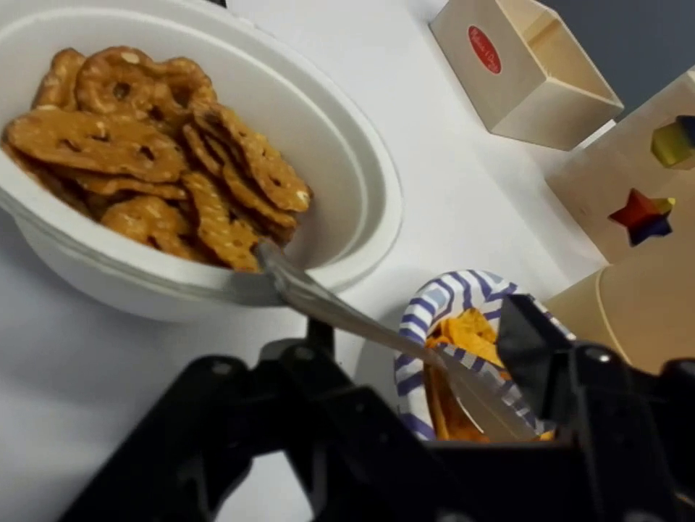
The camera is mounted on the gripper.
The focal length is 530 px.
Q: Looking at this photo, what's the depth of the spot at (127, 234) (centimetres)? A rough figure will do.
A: About 16 cm
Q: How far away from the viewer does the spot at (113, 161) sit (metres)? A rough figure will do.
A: About 0.18 m
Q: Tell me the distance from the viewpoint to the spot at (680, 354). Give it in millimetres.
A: About 268 mm
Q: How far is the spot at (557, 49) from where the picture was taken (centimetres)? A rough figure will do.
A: About 54 cm
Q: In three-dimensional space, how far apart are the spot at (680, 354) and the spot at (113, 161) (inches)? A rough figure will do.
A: About 11 in
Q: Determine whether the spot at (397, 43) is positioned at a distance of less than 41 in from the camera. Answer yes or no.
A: Yes
